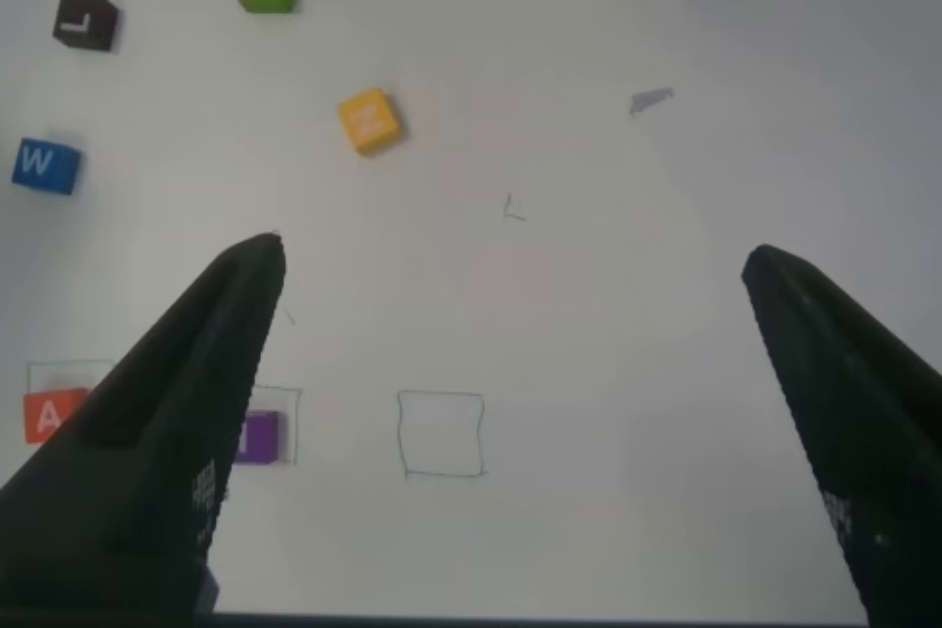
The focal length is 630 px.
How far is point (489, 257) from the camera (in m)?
0.373
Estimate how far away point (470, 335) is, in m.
0.370
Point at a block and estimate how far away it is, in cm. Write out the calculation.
Location: (47, 163)
Endpoints: (41, 190), (51, 143)
Size in pixels = sqrt((51 - 41)^2 + (190 - 143)^2) = 48 px
Physical size ≈ 3.0 cm
Depth = focal length * physical size / size in pixels = 630 * 3.0 / 48 = 39.4 cm
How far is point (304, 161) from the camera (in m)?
0.386
